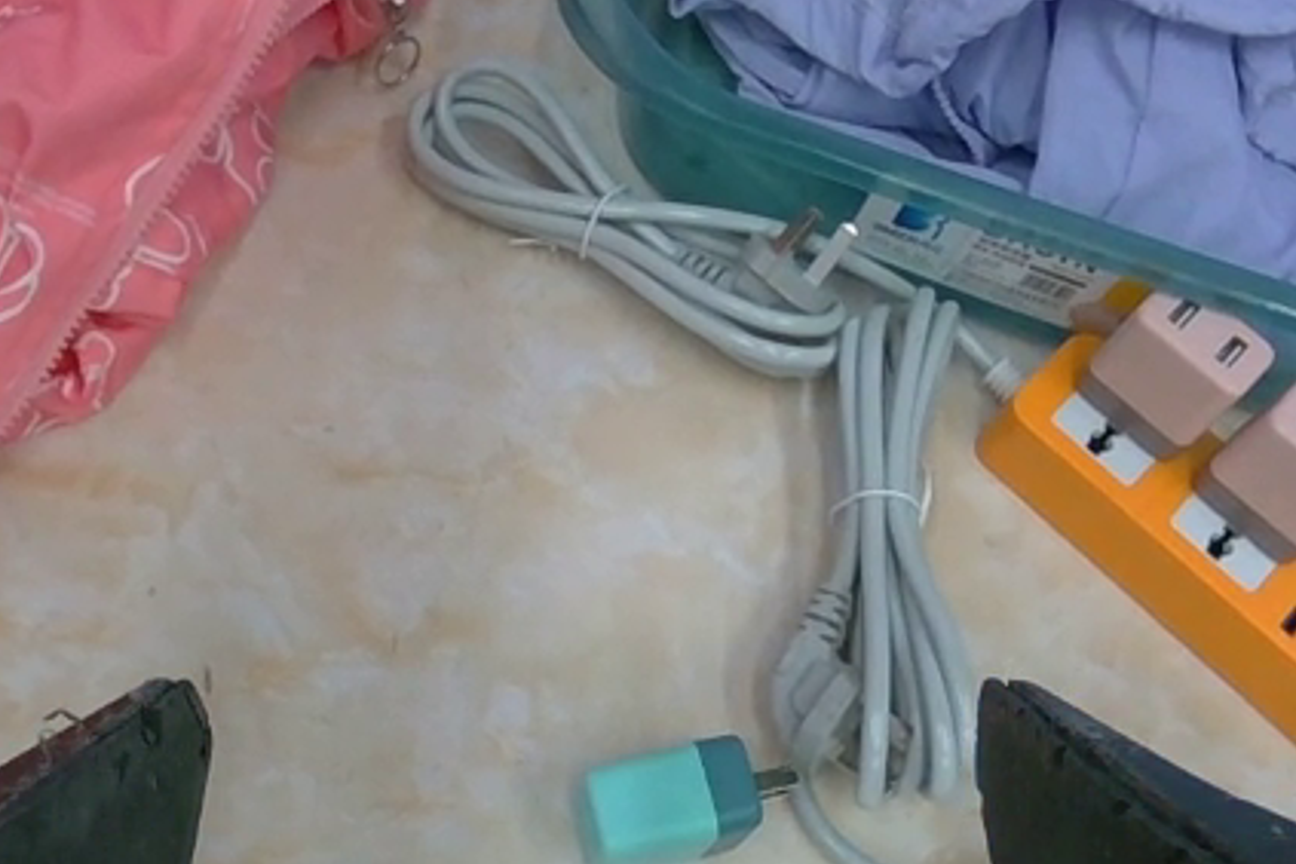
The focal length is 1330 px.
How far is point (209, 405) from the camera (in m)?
0.43
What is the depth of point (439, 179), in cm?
46.2
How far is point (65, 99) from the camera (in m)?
0.35
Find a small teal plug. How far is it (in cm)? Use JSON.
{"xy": [669, 807], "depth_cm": 35.2}
